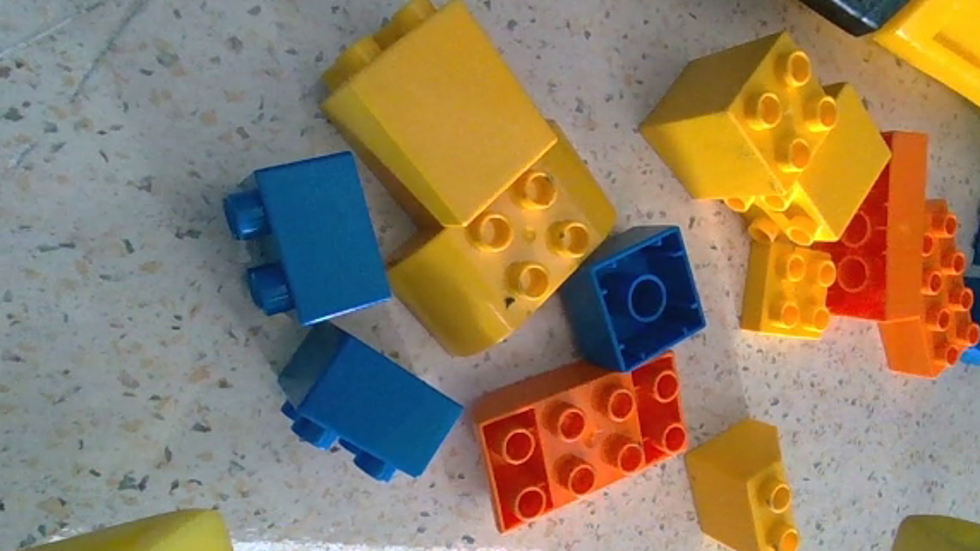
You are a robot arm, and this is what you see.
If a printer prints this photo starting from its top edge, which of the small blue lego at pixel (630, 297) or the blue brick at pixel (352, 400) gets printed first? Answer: the small blue lego
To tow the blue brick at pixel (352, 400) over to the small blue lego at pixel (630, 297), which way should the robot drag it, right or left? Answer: right
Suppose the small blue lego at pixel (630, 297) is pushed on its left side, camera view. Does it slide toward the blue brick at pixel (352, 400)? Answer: no
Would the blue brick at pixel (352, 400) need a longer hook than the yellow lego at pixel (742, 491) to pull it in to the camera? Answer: no
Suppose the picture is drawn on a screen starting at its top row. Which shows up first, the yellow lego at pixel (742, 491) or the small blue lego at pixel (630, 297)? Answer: the small blue lego
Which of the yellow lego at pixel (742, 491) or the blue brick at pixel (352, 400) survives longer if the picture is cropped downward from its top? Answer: the yellow lego
